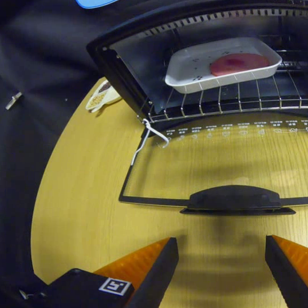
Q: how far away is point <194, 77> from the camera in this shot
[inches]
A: Approx. 9.1 in
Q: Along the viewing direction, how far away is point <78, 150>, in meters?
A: Approx. 0.437 m
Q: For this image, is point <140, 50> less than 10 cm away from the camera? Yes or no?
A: No
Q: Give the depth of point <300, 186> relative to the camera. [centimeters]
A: Approx. 15.7 cm
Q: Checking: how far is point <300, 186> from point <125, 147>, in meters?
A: Approx. 0.285 m
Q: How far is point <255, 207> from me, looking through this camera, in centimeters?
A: Approx. 14.9 cm
